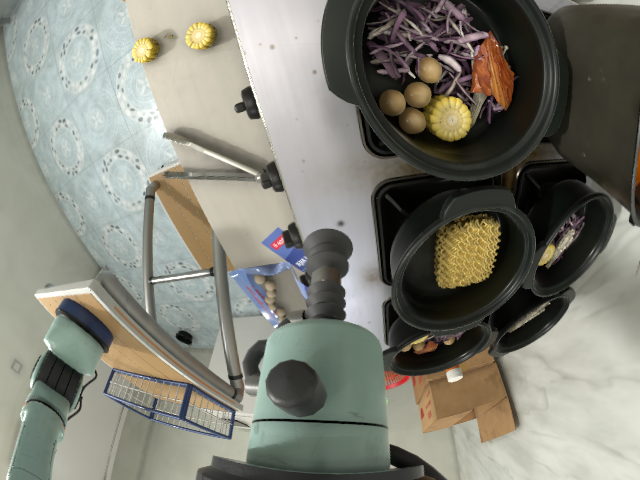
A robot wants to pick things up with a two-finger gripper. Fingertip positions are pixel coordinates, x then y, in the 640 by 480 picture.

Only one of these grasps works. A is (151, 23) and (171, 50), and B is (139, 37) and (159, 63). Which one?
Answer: B

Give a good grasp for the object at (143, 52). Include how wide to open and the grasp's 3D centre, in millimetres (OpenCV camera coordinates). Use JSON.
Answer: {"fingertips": [[146, 67], [152, 32]], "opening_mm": 62, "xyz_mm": [-274, -304, 252]}

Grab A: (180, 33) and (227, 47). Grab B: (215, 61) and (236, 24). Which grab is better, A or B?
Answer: A

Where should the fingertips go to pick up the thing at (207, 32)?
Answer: [[197, 55], [211, 18]]

